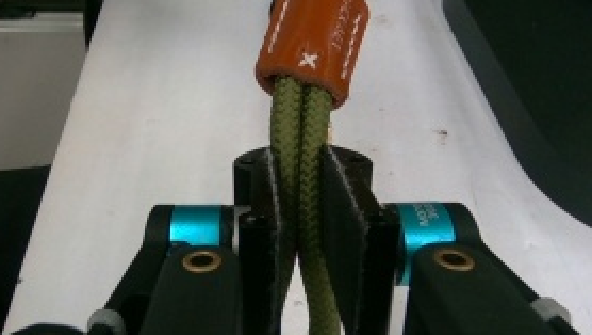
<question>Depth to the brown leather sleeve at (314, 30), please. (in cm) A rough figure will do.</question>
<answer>about 10 centimeters</answer>
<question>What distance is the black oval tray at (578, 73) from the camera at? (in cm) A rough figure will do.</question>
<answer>about 36 centimeters</answer>
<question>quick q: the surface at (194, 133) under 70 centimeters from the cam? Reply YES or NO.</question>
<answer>YES</answer>
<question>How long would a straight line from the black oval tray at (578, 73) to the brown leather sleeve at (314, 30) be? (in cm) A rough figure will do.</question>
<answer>about 33 centimeters</answer>
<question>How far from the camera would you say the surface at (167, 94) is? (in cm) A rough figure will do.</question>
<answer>about 33 centimeters</answer>
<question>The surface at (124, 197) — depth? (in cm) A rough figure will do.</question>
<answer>about 28 centimeters</answer>
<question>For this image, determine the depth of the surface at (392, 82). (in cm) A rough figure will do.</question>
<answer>about 35 centimeters</answer>
